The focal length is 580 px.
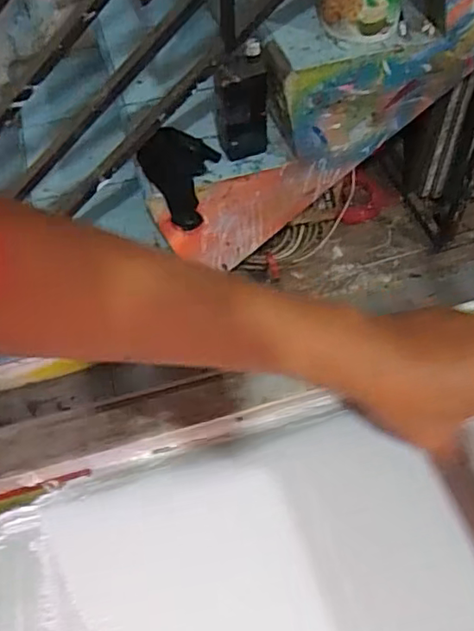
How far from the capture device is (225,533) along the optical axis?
0.407 m

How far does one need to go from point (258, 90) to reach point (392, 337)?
0.846 meters

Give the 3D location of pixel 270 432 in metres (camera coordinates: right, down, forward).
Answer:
(0.026, 0.089, 0.446)

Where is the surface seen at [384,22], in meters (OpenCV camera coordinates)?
(0.254, -0.503, 0.962)

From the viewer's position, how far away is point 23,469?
41.5 centimetres

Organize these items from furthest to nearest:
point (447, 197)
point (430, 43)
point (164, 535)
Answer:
point (447, 197), point (430, 43), point (164, 535)

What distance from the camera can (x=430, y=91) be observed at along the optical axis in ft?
3.547

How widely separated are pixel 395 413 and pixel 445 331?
5.6cm

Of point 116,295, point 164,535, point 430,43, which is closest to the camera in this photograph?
point 116,295

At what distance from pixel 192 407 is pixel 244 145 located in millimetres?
826

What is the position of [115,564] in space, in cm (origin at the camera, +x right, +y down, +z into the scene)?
(-8.2, 16.9, 40.5)

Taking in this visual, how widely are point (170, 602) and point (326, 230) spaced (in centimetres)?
134.0

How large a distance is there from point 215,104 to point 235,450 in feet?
2.643

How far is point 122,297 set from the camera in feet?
0.978

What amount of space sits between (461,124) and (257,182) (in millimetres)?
622

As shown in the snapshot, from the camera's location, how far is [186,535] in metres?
0.409

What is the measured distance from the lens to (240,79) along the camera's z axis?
3.352ft

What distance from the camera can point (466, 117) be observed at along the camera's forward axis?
4.623 ft

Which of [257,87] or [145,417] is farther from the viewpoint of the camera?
[257,87]

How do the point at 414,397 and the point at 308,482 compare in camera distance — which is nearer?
the point at 414,397

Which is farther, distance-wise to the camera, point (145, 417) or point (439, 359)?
point (145, 417)

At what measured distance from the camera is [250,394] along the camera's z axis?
43.3 centimetres

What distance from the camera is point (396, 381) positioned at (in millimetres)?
321
